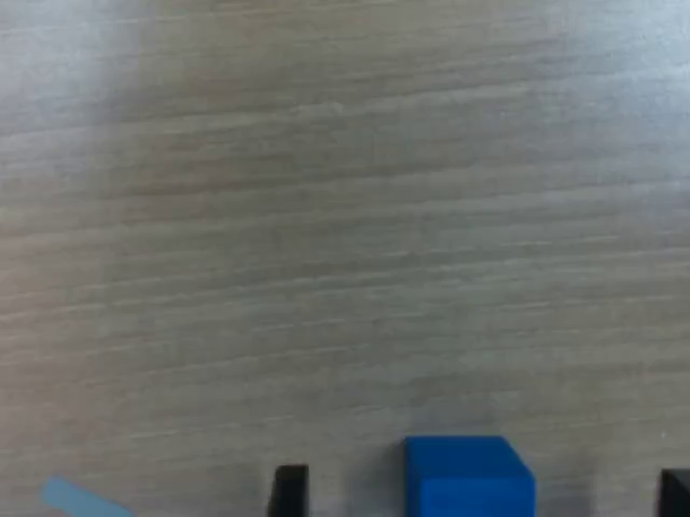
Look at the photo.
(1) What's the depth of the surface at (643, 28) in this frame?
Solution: 6.3 inches.
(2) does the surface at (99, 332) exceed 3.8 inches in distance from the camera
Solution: Yes.
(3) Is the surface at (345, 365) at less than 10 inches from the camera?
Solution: Yes.
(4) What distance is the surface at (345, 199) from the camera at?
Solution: 6.4 inches.
